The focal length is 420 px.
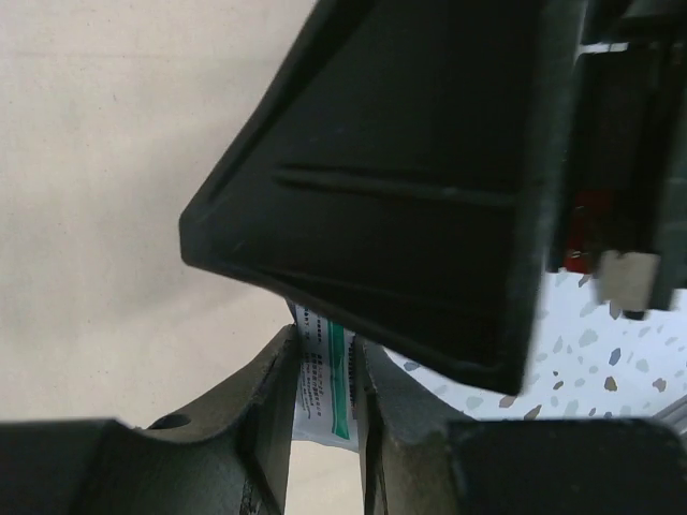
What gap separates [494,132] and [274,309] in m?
0.199

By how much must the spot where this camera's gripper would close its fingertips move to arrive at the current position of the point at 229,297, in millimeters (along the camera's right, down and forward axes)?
(-59, -4, 85)

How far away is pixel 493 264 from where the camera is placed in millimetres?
64

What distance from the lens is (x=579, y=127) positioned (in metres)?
0.088

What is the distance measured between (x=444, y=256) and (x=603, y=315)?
33.2 cm

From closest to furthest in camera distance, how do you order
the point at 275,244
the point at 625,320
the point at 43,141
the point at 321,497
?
1. the point at 275,244
2. the point at 43,141
3. the point at 321,497
4. the point at 625,320

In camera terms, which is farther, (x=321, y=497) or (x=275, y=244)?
(x=321, y=497)

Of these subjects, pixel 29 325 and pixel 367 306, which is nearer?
pixel 367 306

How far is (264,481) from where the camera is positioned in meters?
0.082

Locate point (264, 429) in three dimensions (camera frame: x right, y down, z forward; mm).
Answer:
(-17, 33, 82)

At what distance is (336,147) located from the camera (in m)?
0.073

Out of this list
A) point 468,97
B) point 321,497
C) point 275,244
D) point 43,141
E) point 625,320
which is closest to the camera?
point 468,97

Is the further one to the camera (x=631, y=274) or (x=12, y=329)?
(x=12, y=329)

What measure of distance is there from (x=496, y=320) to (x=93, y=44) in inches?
8.41

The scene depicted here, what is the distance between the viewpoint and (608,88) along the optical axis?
0.276ft

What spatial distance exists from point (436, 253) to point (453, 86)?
25 mm

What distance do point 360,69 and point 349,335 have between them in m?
0.088

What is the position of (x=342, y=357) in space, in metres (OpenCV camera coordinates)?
(-0.003, 0.032, 0.141)

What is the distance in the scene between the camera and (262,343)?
245 mm

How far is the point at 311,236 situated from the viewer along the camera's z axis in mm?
79

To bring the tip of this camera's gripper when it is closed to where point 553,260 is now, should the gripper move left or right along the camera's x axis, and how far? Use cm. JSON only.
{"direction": "right", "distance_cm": 5.5}

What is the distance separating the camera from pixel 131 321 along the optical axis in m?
0.219

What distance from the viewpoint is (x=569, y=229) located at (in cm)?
9.5

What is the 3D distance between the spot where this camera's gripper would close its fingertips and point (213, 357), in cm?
11.8

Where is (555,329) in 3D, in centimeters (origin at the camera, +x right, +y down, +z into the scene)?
(15.9, 5.3, 32.2)

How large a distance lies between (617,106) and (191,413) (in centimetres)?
10.2

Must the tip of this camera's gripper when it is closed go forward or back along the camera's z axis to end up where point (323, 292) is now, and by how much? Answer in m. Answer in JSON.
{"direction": "back", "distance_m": 0.069}
